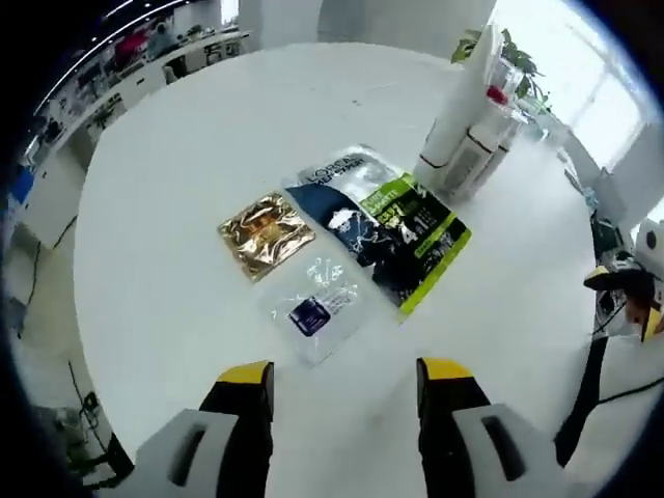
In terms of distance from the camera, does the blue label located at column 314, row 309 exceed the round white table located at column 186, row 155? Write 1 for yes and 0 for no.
0

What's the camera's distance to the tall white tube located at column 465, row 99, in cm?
11.3 centimetres.

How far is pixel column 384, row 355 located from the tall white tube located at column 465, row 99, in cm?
20.4 centimetres.

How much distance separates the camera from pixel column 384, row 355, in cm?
14.3 centimetres.

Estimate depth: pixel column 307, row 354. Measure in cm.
13.7 centimetres.

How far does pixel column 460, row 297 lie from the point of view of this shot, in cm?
17.0 centimetres.

